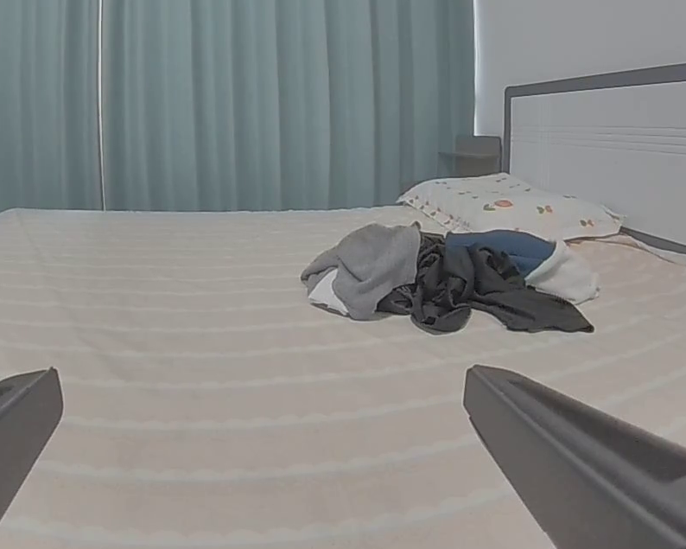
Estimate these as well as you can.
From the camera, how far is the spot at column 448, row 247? Approximately 88.5 centimetres.
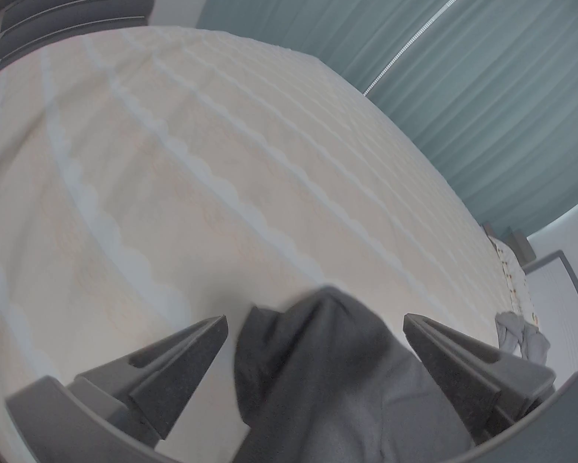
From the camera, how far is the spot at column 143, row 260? Approximately 8.9 centimetres.
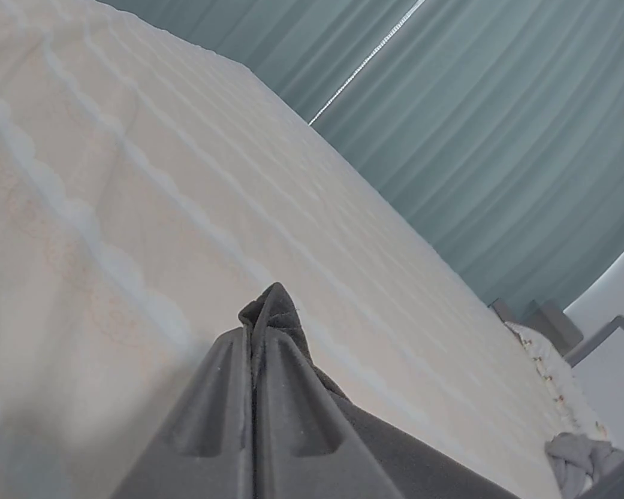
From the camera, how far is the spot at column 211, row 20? Approximately 107.9 centimetres.
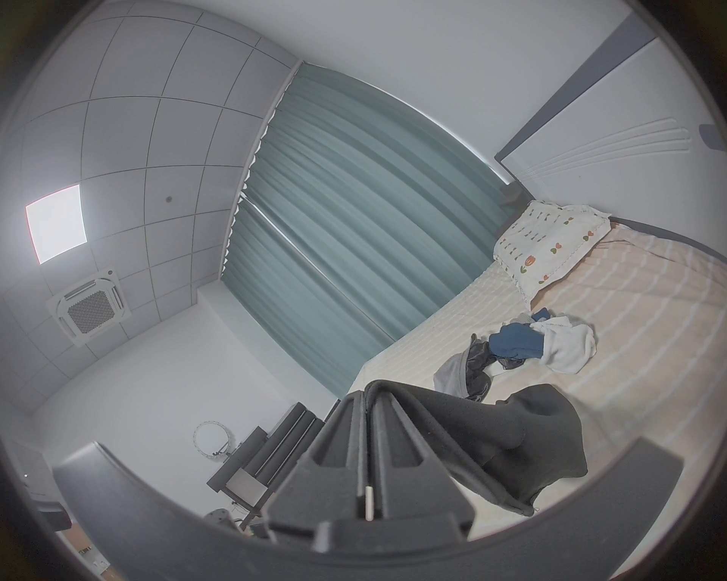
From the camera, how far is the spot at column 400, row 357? Approximately 130.8 centimetres.
